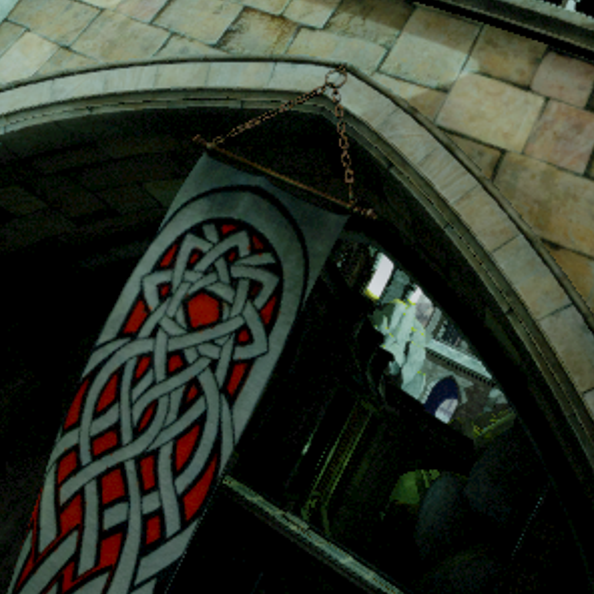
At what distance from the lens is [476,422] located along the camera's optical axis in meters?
49.4

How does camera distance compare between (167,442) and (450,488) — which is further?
(450,488)

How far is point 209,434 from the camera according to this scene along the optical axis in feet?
18.4

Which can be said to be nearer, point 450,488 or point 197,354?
point 197,354

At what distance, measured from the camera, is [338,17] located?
631 centimetres

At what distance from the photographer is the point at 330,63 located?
597cm

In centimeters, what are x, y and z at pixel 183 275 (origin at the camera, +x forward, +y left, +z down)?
(582, 99, -24)

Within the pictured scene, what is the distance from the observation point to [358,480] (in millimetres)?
36141

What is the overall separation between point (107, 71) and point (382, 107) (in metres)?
3.09

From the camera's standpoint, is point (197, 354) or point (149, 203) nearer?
point (197, 354)

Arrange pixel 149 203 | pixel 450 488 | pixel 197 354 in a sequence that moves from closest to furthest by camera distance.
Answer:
pixel 197 354
pixel 149 203
pixel 450 488

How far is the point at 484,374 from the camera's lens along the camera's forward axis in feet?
176

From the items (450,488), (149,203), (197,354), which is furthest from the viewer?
(450,488)

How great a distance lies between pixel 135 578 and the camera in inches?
223

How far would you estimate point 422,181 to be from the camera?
217 inches

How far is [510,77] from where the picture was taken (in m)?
5.62

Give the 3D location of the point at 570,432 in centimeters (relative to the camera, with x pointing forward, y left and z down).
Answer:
(491, -203, 94)

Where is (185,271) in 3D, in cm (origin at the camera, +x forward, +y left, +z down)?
(582, 98, -28)

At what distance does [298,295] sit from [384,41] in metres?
2.75

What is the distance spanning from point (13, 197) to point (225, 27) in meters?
3.76

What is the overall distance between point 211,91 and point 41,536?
14.0 feet

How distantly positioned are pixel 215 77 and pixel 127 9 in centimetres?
176

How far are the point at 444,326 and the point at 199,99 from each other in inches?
2044
